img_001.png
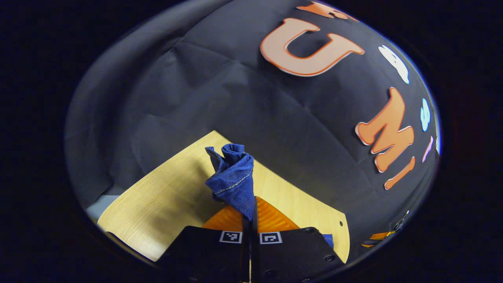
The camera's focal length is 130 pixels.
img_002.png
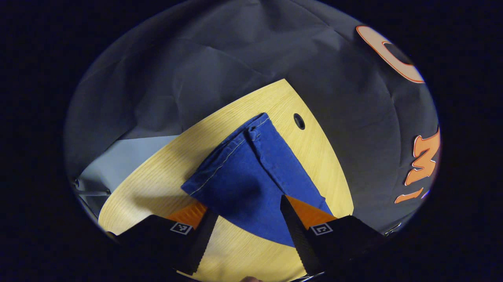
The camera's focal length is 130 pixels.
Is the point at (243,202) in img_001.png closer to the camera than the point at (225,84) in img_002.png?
yes
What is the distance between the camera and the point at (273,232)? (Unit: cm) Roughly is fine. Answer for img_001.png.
6 cm
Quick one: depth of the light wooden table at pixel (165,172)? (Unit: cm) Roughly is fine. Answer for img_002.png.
12 cm
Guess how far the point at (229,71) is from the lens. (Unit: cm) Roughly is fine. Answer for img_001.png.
35 cm
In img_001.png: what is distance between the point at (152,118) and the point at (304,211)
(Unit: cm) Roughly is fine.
86 cm
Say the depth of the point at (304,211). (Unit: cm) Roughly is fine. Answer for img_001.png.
48 cm
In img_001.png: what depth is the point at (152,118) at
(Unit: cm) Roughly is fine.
43 cm
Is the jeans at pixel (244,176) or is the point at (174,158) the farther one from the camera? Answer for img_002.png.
the jeans at pixel (244,176)
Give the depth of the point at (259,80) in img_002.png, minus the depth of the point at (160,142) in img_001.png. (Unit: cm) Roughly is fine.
-7 cm
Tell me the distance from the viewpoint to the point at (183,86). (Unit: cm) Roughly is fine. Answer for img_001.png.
40 cm
